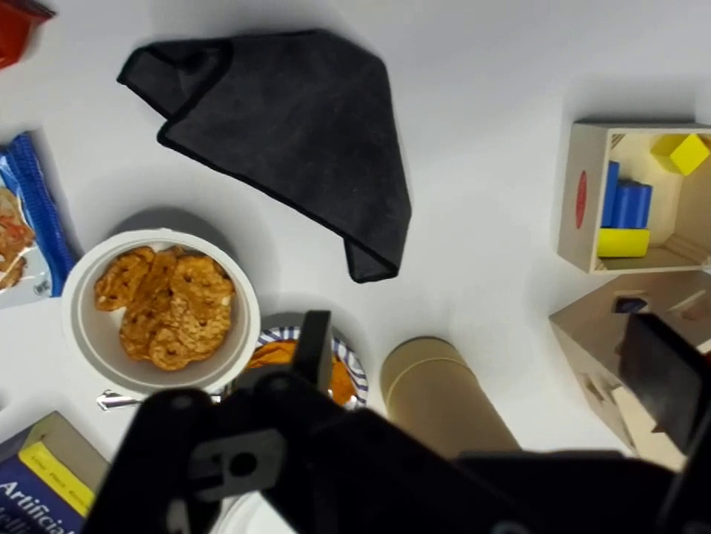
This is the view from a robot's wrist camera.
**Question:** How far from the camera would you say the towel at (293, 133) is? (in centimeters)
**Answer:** About 45.4 centimeters.

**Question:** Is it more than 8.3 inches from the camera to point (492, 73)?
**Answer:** Yep

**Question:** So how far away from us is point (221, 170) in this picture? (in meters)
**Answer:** Looks like 0.445 meters.

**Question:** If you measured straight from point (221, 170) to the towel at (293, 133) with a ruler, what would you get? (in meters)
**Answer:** The distance is about 0.067 meters.

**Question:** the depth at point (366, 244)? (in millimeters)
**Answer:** I'd estimate 481 millimeters.

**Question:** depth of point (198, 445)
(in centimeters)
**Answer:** Approximately 10.0 centimeters.

